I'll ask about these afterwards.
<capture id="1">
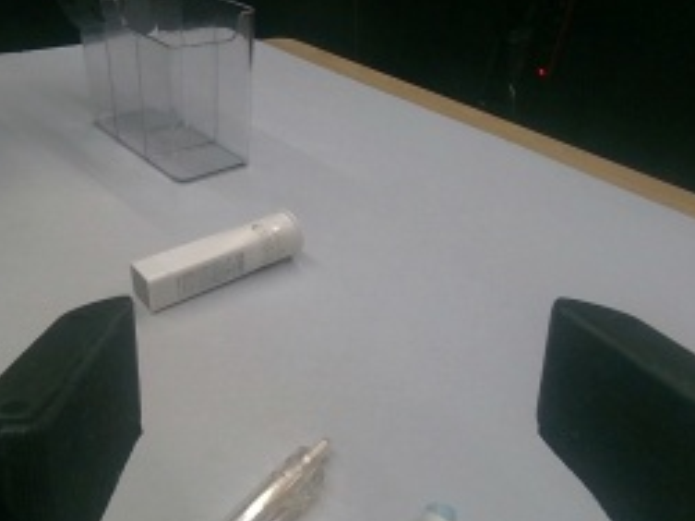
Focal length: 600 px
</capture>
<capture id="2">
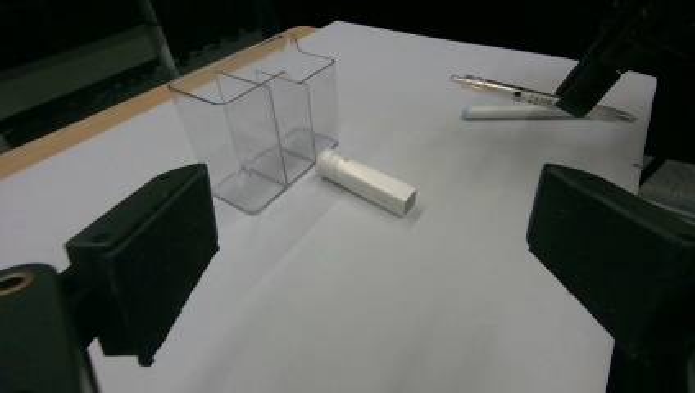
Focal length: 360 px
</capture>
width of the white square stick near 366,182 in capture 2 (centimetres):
2.3
